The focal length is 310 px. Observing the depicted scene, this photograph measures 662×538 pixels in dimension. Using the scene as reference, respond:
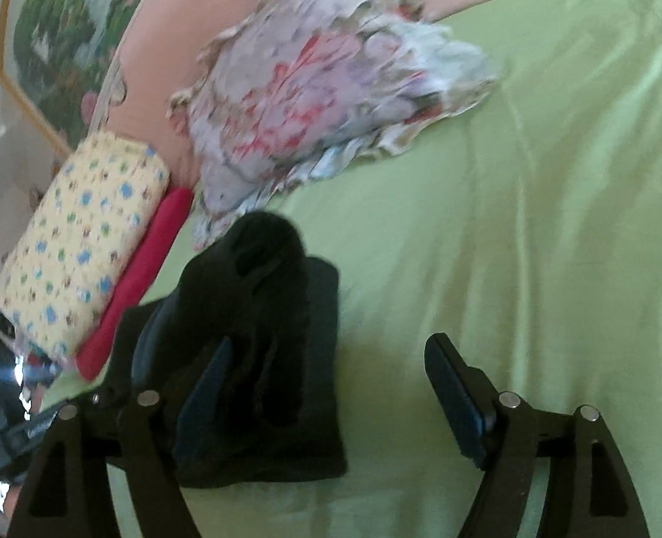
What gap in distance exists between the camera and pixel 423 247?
0.172 meters

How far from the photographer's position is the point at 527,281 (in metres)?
0.111

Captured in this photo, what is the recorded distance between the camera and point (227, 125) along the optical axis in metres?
0.336

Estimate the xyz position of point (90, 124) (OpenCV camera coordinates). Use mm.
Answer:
(-967, -562, 842)

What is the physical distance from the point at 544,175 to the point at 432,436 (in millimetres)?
138

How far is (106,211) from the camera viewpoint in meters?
0.503

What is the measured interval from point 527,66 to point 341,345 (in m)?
0.255

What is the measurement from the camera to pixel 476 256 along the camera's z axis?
0.461ft

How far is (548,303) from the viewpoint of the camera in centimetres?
9.8

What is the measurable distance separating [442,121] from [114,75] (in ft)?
2.004

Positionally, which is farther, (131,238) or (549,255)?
(131,238)

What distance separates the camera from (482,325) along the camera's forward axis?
118mm

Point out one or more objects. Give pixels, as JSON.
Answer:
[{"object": "pants", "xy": [270, 301]}]

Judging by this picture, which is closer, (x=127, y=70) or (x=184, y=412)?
(x=184, y=412)

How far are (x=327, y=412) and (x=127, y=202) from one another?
617mm

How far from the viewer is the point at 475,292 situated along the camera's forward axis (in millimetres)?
130

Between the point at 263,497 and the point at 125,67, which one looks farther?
the point at 125,67

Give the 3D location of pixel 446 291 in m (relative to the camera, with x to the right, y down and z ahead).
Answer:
(0.057, 0.012, 0.144)
